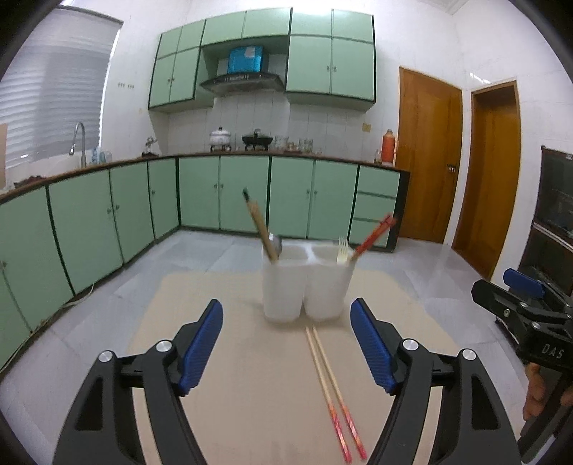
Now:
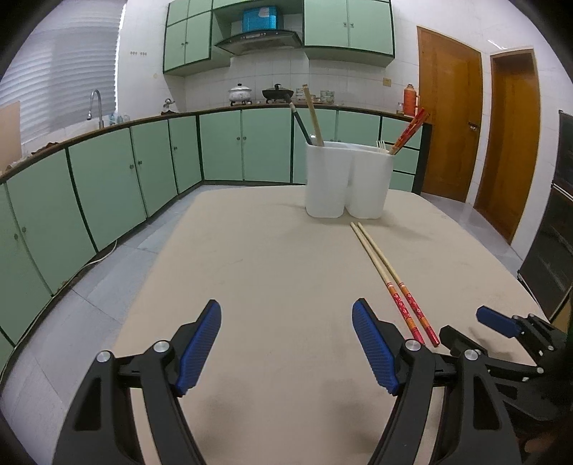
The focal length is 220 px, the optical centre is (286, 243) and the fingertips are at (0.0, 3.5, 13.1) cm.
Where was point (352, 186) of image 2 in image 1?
[308, 294]
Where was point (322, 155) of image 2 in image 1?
[279, 273]
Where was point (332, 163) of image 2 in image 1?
[288, 281]
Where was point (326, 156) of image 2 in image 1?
[282, 274]
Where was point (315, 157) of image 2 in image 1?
[272, 274]
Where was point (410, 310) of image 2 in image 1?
[346, 429]
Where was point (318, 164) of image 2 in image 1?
[275, 281]
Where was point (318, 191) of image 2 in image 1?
[275, 301]
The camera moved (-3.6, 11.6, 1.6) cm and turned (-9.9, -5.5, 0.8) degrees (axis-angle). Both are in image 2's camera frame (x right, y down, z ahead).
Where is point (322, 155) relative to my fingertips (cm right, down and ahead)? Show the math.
Match in image 1: (279, 273)
Lens distortion: too large to triangulate
Depth ≈ 30.5 cm
Right of the camera ≈ 5.4 cm
Down from the camera ≈ -13.1 cm
From the fingertips = (right, down, depth) − fingertips = (5.4, -13.1, 30.5) − (0.0, 3.5, 13.1) = (5.4, -16.6, 17.4) cm
Is that point where the fingertips would close? no
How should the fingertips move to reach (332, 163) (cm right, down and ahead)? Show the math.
Match in image 1: (288, 281)
Lens distortion: small
Corrected for the turn = (288, 281) rotated by (9.9, 5.5, -0.8) degrees = (309, 243)
Shift in y = 243 − 163 = 80 px
Pixels from centre = 243 − 243 = 0 px
Depth = (focal length × move down − pixels from centre × move ahead) / shift = (220 × 11.6 − 0 × 1.6) / 80 = (2552 − 0) / 80 = 2552 / 80 = 31.9 cm
Right of the camera ≈ 7.0 cm
Down from the camera ≈ -12.3 cm
From the fingertips = (right, down, depth) − fingertips = (7.0, -12.3, 31.9) − (0.0, 3.5, 13.1) = (7.0, -15.8, 18.8) cm
Is that point where the fingertips would close? no
